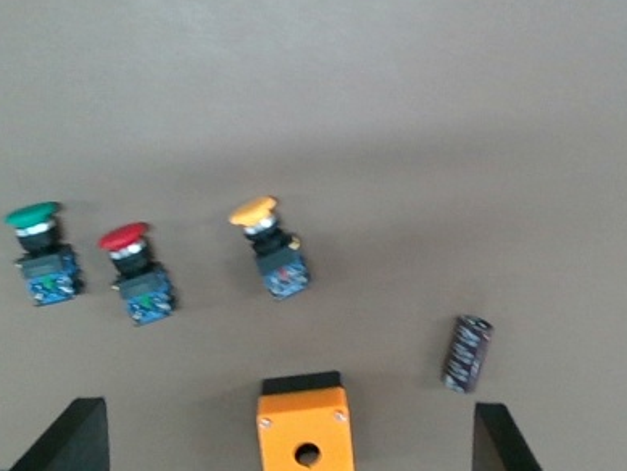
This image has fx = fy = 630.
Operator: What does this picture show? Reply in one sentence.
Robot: Three push buttons with green, red and yellow caps, a dark printed cylinder and an orange box with a round hole lie on a plain grey surface, with dark gripper fingers at the bottom edge.
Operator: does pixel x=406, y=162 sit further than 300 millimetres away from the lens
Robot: yep
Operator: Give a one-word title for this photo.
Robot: Components
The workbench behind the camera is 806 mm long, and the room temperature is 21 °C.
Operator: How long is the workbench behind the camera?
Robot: 806 mm
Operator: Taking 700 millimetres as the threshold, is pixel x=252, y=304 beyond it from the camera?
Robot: nope
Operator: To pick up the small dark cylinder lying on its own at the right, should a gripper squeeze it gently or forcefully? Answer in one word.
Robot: Gently
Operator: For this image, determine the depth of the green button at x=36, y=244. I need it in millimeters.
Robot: ~505 millimetres
